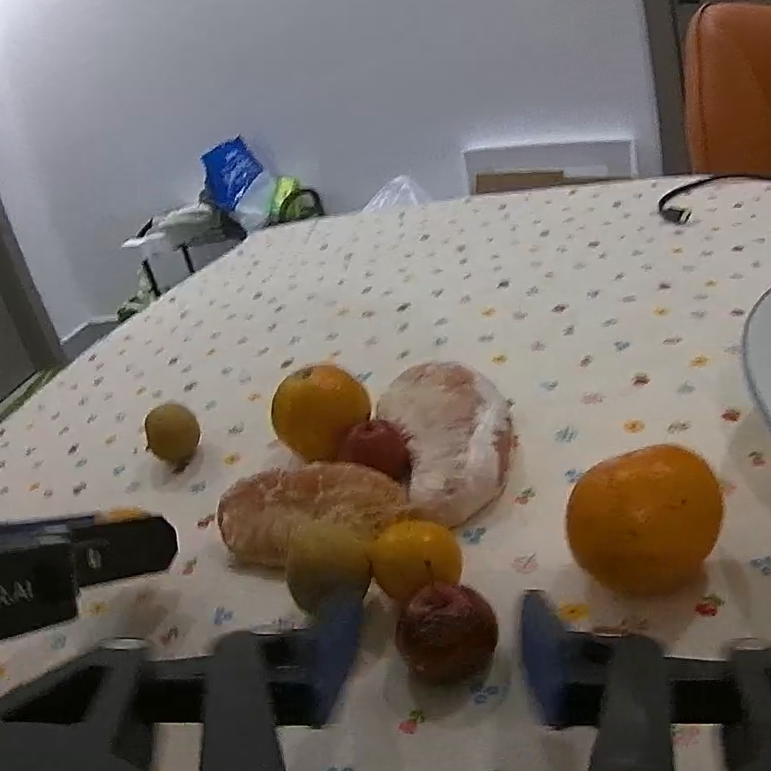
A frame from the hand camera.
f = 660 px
Which way should the wrist shift in the image, right or left, to go from hovering above the small orange at pixel (647,512) to hovering above the green-yellow fruit at pixel (328,560)?
[A] left [B] right
[A]
For someone facing the camera, would it be right to tell them the small orange at pixel (647,512) is on their right compared to the dark red wrinkled fruit at pixel (445,635)?
[A] yes [B] no
[B]
To put a marker next to the green-yellow fruit at pixel (328,560) on the side nearest the dark red wrinkled fruit at pixel (445,635), should it go on the left or right of the green-yellow fruit at pixel (328,560) in the photo?
[A] left [B] right
[B]
